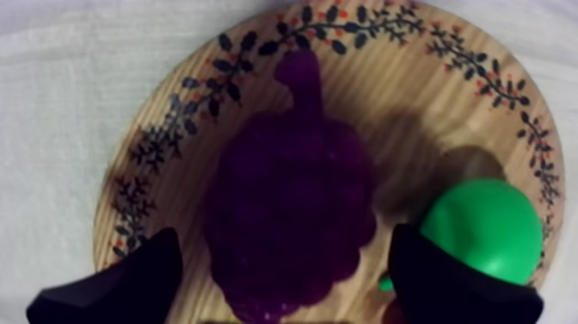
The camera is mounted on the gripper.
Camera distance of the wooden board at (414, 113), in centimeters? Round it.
16

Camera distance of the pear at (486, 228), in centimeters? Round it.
13

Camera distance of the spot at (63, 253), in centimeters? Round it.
16

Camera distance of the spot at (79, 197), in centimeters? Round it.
15

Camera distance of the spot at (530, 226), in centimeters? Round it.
13

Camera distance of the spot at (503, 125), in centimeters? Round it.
16

